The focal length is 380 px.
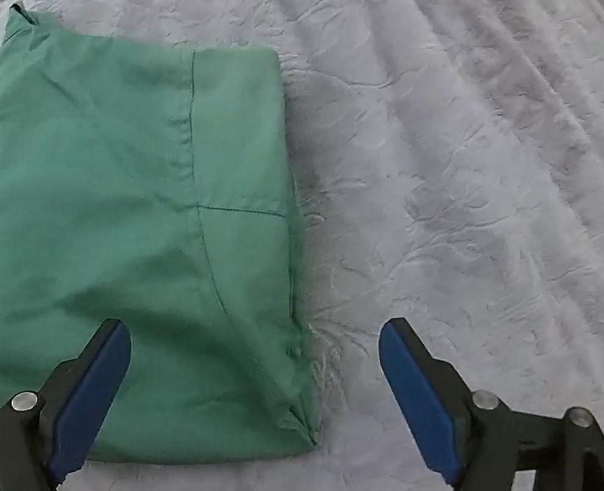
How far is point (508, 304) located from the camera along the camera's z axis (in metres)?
0.224

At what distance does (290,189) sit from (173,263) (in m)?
0.074

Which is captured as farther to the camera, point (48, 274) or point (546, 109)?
point (546, 109)

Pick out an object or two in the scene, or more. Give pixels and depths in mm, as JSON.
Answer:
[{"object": "lilac embossed bedspread", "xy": [477, 150], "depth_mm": 240}]

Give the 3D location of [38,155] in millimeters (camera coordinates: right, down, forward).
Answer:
(-165, -56, 191)

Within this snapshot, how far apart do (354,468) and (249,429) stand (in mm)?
79

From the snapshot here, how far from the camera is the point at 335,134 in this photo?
0.244m

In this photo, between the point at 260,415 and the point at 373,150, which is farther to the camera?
the point at 373,150

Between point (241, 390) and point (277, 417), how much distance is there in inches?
0.92

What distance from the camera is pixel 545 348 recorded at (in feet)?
0.724

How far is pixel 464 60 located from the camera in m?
0.253

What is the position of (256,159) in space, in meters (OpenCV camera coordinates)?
(-0.025, -0.047, 0.204)

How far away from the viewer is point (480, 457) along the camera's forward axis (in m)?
0.059

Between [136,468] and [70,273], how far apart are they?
143 mm

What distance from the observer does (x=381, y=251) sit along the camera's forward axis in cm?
23.3

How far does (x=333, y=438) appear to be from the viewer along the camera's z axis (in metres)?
0.214

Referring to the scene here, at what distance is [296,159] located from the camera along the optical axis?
24.1 centimetres
